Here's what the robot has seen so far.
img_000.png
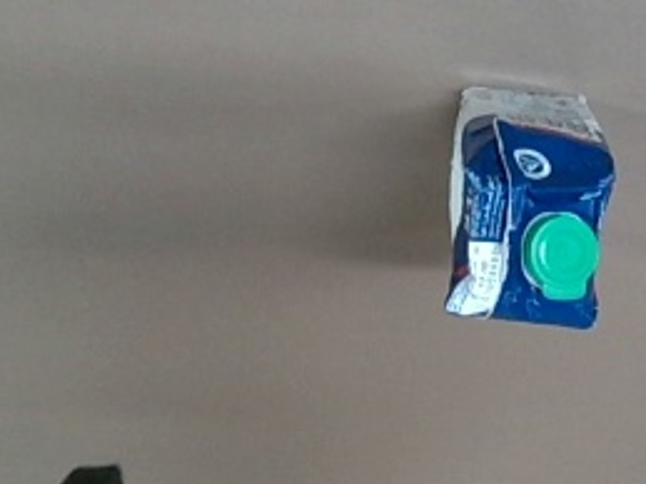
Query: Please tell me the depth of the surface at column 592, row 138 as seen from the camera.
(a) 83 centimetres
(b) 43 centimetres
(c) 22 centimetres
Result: b
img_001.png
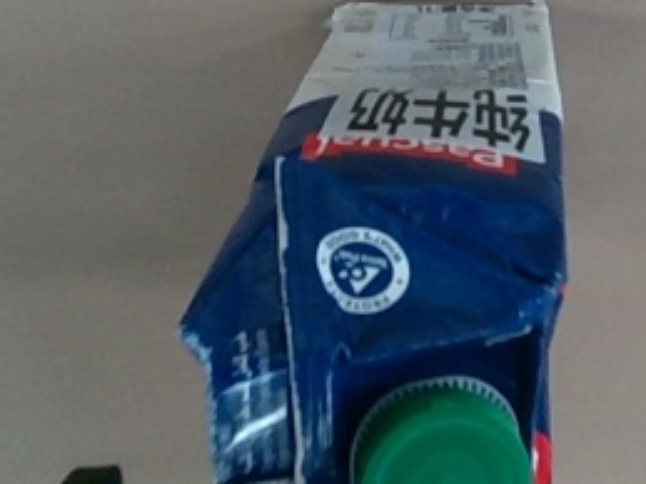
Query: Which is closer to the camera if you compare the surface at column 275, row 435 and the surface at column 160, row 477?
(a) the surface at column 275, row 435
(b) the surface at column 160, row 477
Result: a
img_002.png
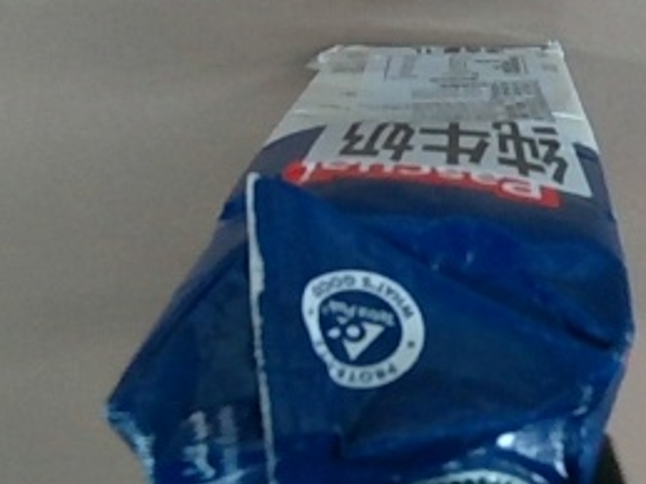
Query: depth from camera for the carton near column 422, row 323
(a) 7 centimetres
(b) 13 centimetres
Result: b
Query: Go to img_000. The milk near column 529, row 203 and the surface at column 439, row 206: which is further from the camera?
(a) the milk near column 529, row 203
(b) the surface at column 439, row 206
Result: b
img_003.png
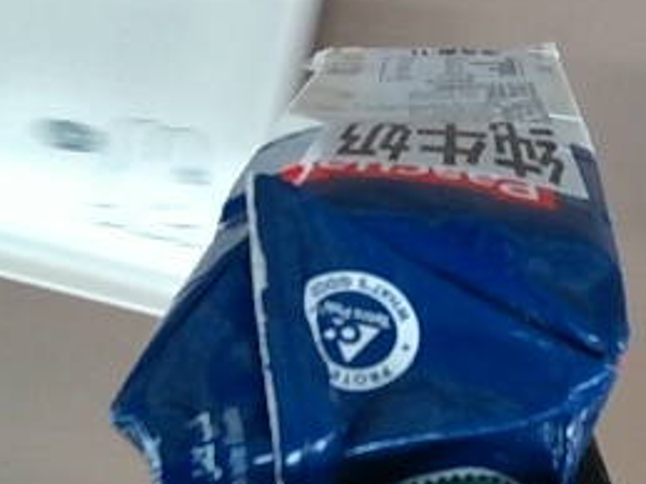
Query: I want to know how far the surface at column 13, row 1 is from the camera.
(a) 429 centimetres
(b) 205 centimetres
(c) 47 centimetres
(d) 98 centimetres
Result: c
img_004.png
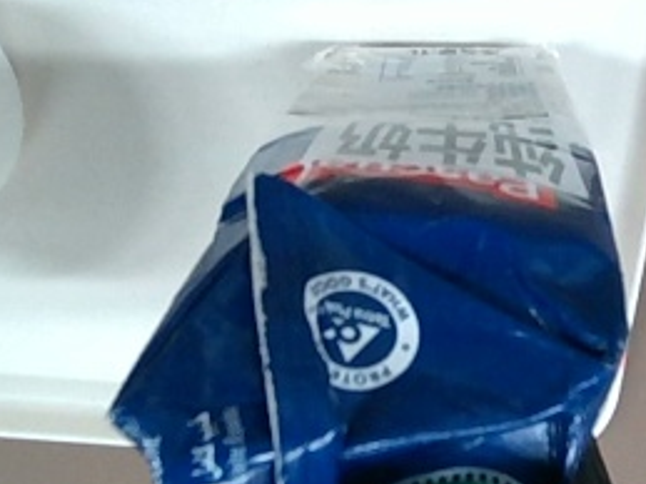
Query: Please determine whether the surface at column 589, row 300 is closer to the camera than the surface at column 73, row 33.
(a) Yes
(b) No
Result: a
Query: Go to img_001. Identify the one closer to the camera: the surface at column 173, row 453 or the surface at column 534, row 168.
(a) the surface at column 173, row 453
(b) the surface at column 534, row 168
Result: b
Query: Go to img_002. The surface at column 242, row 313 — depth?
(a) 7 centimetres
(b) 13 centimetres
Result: b
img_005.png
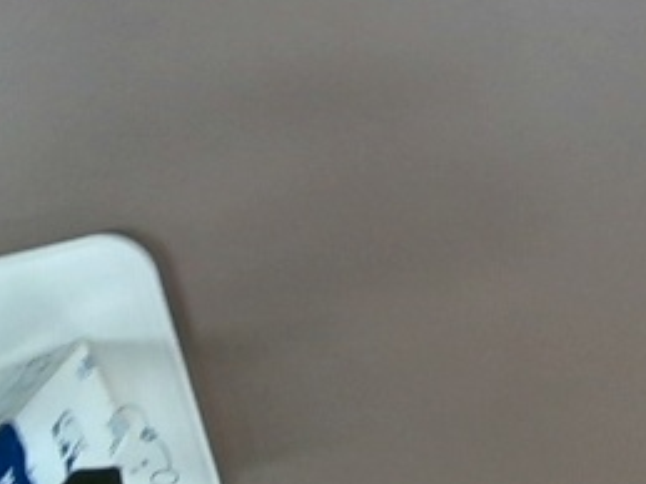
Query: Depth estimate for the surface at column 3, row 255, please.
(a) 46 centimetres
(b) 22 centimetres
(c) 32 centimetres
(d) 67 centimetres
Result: d
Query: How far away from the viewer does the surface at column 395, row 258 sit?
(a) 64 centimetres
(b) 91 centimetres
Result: a
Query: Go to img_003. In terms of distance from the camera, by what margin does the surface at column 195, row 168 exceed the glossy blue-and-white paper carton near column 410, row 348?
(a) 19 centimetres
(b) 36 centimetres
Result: b
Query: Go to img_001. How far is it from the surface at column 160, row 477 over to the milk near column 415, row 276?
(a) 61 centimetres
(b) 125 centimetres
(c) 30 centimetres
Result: c
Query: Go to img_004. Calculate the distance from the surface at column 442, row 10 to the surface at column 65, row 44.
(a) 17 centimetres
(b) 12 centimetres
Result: b
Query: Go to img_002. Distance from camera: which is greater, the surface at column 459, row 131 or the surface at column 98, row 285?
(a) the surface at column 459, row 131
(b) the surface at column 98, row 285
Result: b
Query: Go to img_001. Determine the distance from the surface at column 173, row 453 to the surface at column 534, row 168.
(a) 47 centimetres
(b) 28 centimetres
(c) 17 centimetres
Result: b
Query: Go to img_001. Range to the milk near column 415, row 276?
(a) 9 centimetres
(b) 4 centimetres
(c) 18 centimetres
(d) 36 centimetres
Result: c
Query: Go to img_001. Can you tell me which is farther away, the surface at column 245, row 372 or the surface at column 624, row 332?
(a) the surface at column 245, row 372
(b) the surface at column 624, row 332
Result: b
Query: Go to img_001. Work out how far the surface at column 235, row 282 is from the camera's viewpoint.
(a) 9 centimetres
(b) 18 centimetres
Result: b
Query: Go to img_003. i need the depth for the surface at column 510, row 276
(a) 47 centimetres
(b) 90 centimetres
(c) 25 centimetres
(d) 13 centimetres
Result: d
